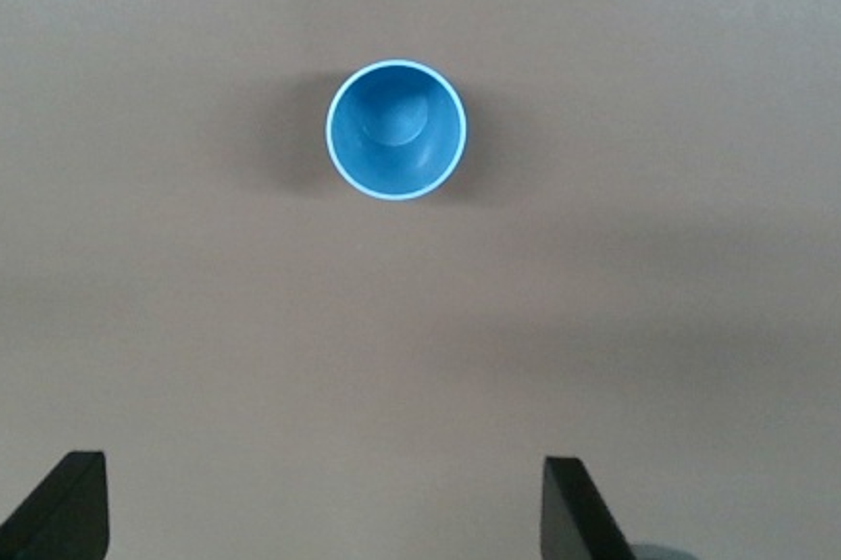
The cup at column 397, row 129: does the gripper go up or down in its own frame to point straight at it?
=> It's up in the gripper's frame.
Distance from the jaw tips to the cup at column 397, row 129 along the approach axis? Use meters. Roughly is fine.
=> Approximately 0.36 meters.
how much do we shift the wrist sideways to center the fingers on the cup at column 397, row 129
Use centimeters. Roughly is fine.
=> Around 3 centimeters right.
